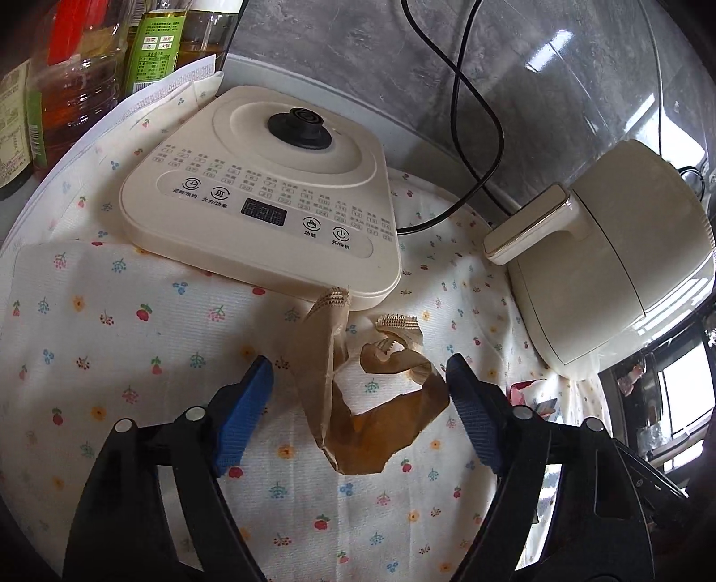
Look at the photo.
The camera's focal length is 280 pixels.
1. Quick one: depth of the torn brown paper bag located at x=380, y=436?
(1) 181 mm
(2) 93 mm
(2)
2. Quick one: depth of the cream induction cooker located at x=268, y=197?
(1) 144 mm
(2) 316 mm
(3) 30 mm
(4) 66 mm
(1)
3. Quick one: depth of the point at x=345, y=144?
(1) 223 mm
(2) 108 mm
(1)
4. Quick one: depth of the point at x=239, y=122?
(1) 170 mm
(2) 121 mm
(1)
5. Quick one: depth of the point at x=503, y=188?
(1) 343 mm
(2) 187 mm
(1)
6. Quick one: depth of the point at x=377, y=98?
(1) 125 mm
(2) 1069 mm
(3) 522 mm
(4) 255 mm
(4)
